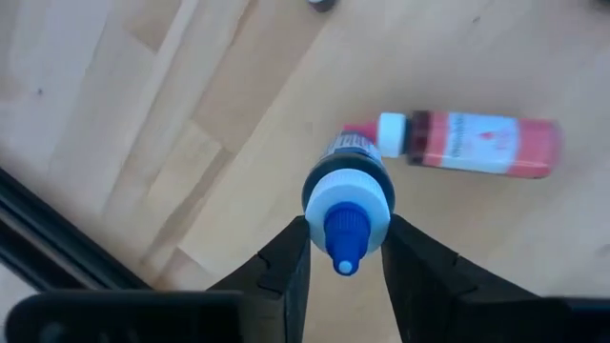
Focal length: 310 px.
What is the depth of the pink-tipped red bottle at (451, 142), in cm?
18.6
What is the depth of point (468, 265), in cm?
6.8
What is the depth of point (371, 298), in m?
0.241
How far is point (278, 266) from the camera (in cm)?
6.9
